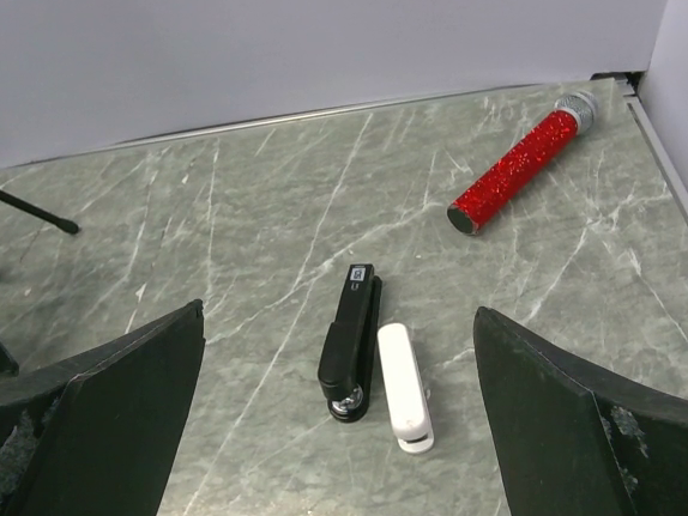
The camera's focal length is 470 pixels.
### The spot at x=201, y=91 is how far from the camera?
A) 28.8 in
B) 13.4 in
A

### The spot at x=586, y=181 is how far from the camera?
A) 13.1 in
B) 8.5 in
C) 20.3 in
C

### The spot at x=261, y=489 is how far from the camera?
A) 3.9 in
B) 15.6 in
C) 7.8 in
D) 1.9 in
B

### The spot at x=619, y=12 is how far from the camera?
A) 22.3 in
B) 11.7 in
A

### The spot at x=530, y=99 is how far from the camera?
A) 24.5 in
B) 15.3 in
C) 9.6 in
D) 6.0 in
A

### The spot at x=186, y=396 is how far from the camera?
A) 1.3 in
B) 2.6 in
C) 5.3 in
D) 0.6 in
C

